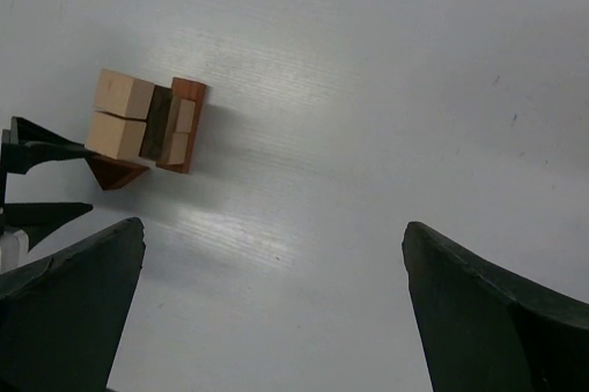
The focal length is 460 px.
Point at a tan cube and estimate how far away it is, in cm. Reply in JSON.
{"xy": [115, 138], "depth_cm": 33.6}
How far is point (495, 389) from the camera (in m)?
0.08
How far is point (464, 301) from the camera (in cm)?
9.7
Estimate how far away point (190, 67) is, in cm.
44.6
